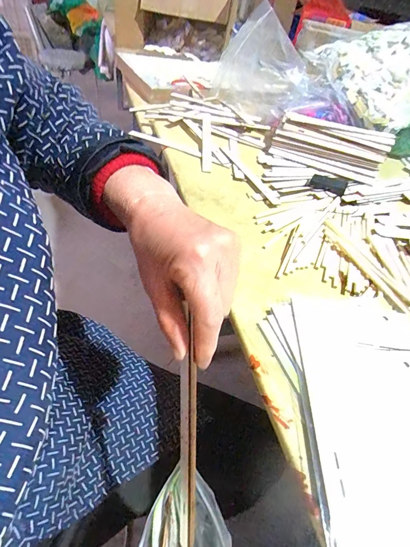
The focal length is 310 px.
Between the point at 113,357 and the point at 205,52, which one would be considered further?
the point at 205,52

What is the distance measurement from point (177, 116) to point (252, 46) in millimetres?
198

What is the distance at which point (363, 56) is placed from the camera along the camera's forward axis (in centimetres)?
60.0

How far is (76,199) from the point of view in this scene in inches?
11.73

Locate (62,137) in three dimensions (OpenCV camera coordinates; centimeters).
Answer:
(-13.0, -12.5, 28.6)

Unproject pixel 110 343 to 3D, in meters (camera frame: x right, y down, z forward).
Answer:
(-0.139, 0.103, 0.463)

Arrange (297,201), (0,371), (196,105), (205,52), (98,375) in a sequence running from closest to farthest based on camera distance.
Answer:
(0,371) → (98,375) → (297,201) → (196,105) → (205,52)

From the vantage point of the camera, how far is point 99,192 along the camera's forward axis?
0.27 meters

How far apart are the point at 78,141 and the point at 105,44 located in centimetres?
237.1

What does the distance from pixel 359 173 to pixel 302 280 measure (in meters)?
0.32

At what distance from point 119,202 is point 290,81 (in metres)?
0.55

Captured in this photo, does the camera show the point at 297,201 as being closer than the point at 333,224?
No

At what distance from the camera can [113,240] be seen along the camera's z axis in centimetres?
121.1

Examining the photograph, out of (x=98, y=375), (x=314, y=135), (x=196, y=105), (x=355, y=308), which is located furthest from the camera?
(x=196, y=105)

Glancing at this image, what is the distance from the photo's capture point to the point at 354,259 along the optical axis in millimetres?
399

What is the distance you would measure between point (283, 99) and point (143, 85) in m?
0.35

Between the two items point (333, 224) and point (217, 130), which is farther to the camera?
point (217, 130)

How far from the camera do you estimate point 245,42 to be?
62.3 centimetres

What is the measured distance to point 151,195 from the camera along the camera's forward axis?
257 millimetres

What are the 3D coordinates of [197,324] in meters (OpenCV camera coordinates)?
(-0.005, 0.035, 0.212)

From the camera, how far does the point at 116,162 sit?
0.26 meters

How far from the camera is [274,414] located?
0.25m

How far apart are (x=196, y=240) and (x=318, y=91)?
23.76 inches
